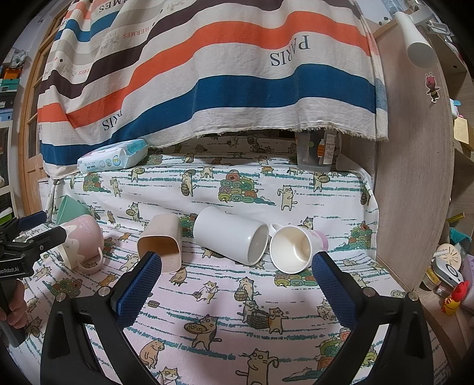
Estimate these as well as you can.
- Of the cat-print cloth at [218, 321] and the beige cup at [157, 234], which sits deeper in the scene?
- I think the beige cup.
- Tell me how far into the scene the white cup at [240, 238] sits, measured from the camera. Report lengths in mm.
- Roughly 267 mm from the viewpoint.
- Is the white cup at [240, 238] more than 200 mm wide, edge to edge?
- No
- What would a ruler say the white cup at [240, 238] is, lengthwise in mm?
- It's about 131 mm long.
